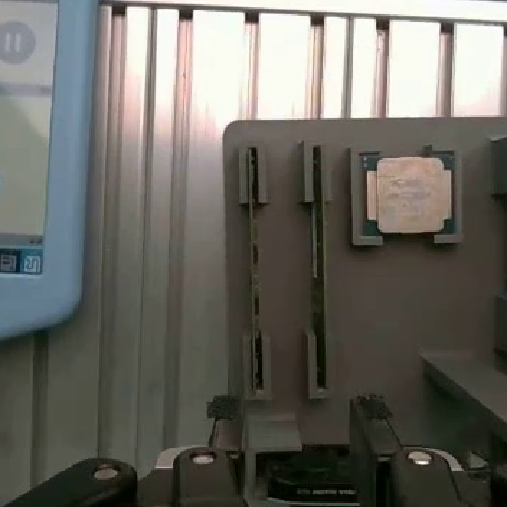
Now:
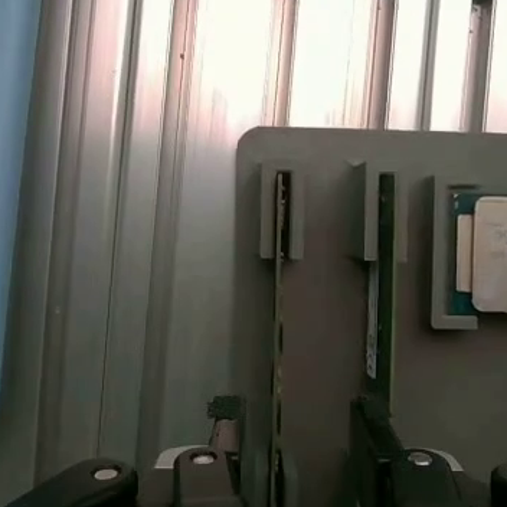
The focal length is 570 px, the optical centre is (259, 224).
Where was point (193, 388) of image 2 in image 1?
[201, 293]
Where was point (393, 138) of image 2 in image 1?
[323, 124]
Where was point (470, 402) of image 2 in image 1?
[383, 294]
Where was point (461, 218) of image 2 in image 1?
[369, 173]
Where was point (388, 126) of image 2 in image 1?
[322, 115]
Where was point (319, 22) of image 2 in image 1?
[273, 48]
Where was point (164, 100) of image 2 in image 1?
[174, 105]
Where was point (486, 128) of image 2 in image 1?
[388, 113]
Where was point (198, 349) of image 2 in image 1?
[203, 267]
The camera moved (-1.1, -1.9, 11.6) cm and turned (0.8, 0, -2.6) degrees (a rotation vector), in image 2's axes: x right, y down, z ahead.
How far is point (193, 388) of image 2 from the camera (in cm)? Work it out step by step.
In image 1: (201, 293)
Lens distortion: small
Corrected for the turn = (201, 293) rotated by (-0.8, 0, 2.6) degrees = (198, 298)
Disparity in y = 298 - 388 = -90 px
Pixels from centre = 298 - 224 = 74 px
Depth = (focal length * move down - pixels from centre * move ahead) / disparity = (570 * (-1.9) - 74 * 11.6) / (-90) = (-1083 - 858.4) / (-90) = -1941.4 / (-90) = 21.6 cm
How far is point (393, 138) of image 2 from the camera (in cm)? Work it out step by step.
In image 1: (323, 124)
Lens distortion: small
Corrected for the turn = (323, 124) rotated by (-0.8, 0, 2.6) degrees = (327, 135)
Disparity in x = 327 - 393 = -66 px
Pixels from centre = 327 - 259 = 68 px
Depth = (focal length * move right - pixels from centre * move ahead) / disparity = (570 * (-1.1) - 68 * 11.6) / (-66) = (-627 - 788.8) / (-66) = -1415.8 / (-66) = 21.5 cm
